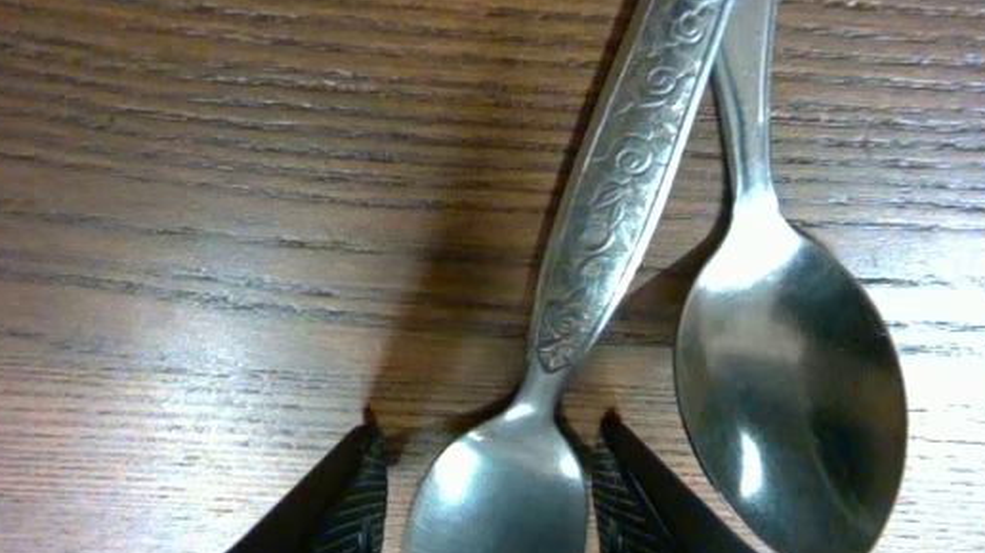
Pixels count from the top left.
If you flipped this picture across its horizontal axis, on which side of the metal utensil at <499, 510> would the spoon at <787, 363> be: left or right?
right
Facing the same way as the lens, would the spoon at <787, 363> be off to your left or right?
right
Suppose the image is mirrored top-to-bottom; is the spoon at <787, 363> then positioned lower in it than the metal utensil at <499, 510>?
yes
